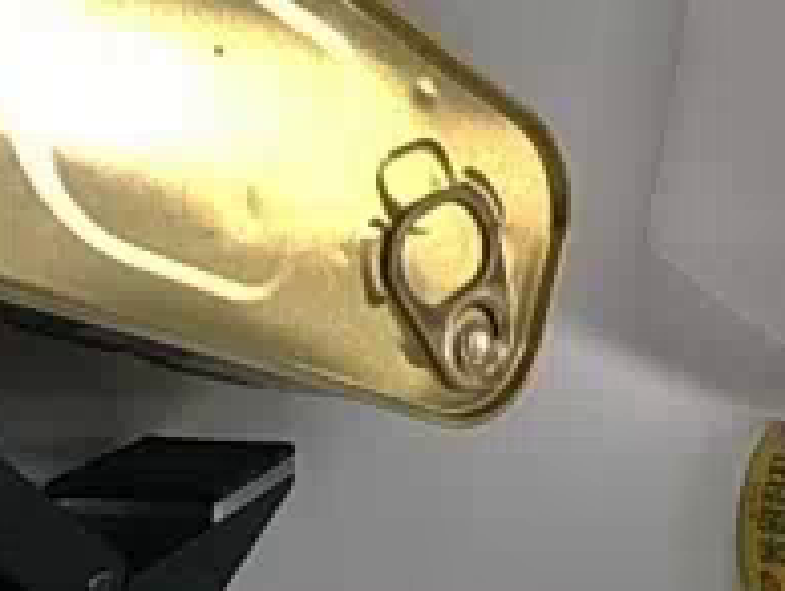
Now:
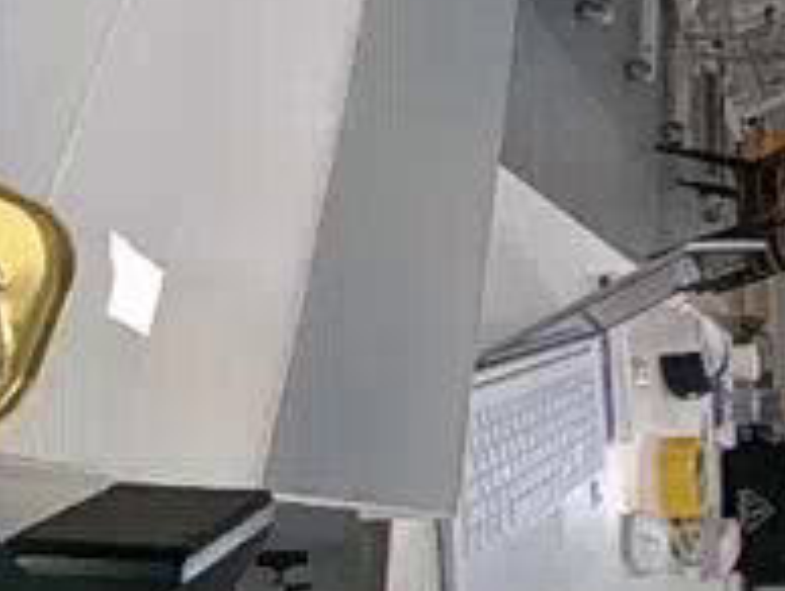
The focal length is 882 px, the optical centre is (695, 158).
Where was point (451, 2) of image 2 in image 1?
out of view
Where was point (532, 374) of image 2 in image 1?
out of view
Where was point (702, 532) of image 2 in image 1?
out of view
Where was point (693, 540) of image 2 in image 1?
out of view
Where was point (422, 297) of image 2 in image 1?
out of view
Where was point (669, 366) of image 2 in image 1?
out of view
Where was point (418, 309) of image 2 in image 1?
out of view
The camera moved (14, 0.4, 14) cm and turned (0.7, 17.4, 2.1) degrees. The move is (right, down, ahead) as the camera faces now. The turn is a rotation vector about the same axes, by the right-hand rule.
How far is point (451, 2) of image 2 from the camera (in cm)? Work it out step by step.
Match in image 1: out of view, so can't triangulate
Estimated depth ≈ 43.7 cm
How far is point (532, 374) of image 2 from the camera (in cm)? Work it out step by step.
Match in image 1: out of view, so can't triangulate
Estimated depth ≈ 85.6 cm
